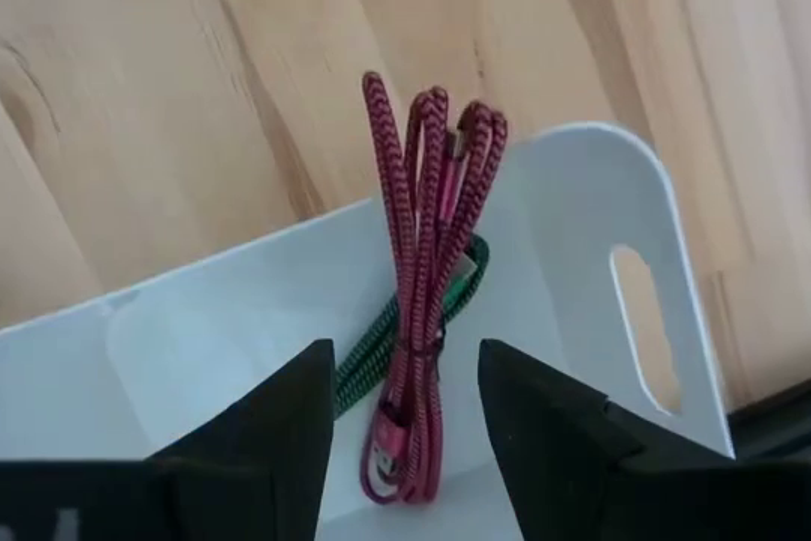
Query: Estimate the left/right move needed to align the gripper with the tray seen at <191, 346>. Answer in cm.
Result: 8.2 centimetres to the left
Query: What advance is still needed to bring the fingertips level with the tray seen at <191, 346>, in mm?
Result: 80 millimetres
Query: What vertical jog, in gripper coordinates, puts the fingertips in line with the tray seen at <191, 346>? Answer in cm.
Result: 4.2 centimetres down
